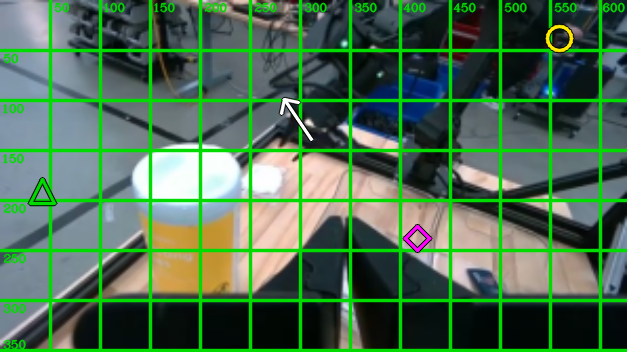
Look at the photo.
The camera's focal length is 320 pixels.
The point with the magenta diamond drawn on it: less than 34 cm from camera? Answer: nope
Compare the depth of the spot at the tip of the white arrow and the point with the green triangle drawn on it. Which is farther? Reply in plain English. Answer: It's the spot at the tip of the white arrow.
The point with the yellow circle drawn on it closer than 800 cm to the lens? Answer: yep
